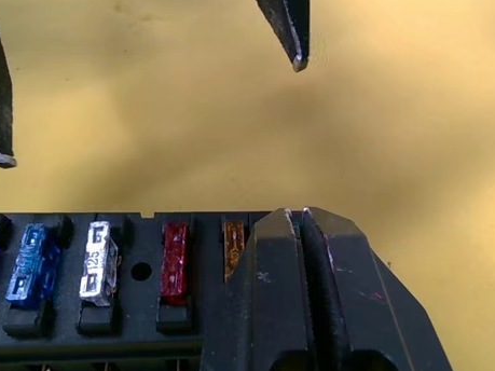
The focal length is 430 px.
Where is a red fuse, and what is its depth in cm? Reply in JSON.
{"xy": [175, 276], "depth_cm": 10.4}
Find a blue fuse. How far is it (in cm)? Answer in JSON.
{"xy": [30, 285], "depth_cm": 9.9}
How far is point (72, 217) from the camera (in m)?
0.12
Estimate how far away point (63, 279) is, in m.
0.11
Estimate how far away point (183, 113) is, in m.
0.17
